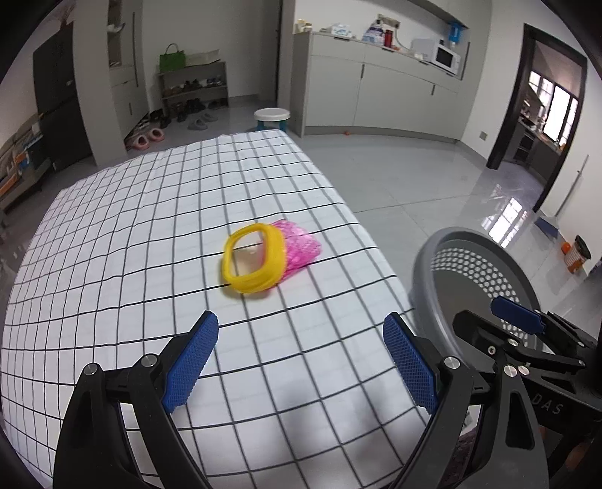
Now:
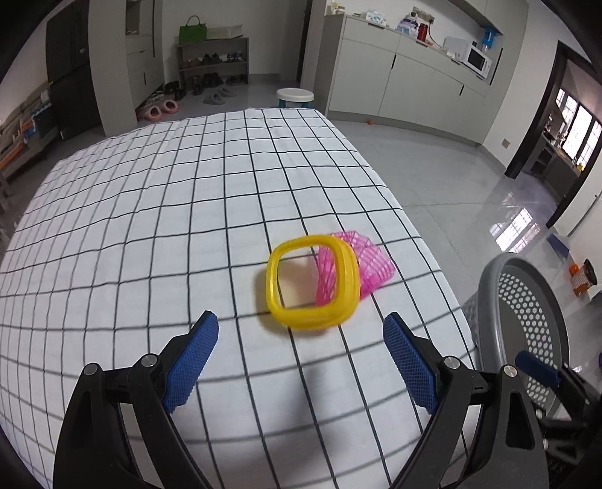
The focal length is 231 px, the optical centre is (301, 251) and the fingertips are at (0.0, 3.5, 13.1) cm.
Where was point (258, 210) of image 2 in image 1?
[224, 216]
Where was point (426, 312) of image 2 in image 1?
[357, 279]
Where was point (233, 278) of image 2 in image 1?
[204, 263]
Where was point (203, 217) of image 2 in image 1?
[184, 224]
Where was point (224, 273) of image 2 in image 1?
[198, 261]
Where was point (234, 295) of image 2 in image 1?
[204, 274]
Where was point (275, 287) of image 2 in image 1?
[230, 263]
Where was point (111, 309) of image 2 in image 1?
[117, 294]
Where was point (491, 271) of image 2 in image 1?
[427, 244]
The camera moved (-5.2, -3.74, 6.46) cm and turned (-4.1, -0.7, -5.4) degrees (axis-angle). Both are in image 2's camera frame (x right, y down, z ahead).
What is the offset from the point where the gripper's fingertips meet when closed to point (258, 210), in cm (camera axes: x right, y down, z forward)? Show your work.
Same point in image 1: (224, 216)
Lens distortion: too large to triangulate
Depth ≈ 24.1 cm
Right of the camera ≈ -4.5 cm
Down from the camera ≈ -4.5 cm
Offset = (right, down, depth) - fingertips = (-4.5, -4.5, 24.1) - (0.0, 3.5, 13.1) = (-4.5, -8.0, 11.0) cm
Between the fingers? no
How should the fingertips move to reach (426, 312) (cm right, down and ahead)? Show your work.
Same point in image 1: (357, 279)
Lens distortion: too large to triangulate
Depth ≈ 18.8 cm
Right of the camera ≈ 11.7 cm
Down from the camera ≈ 5.6 cm
Offset = (right, down, depth) - fingertips = (11.7, 5.6, 18.8) - (0.0, 3.5, 13.1) = (11.7, 2.1, 5.7) cm
Between the fingers? no
